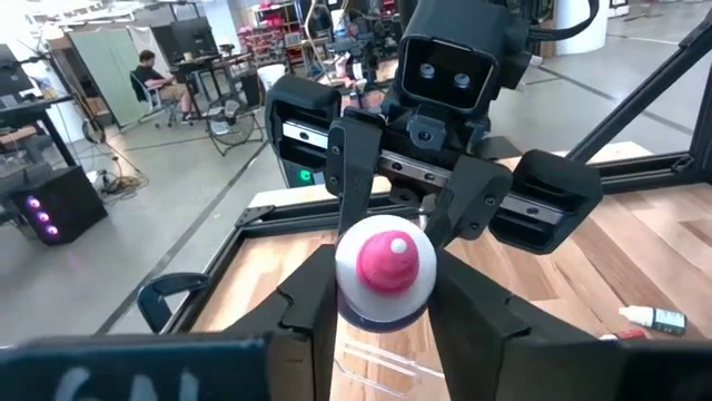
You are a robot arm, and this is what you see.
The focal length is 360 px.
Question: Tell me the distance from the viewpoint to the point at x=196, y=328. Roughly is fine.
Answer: Approximately 46 centimeters.

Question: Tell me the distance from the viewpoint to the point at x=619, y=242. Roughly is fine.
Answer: Approximately 45 centimeters.

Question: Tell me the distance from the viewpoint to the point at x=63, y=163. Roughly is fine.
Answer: Approximately 340 centimeters.

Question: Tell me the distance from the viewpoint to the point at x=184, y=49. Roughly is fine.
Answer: Approximately 490 centimeters.

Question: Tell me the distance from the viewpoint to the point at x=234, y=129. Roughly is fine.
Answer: Approximately 481 centimeters.

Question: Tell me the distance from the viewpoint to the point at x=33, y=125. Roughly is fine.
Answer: Approximately 319 centimeters.

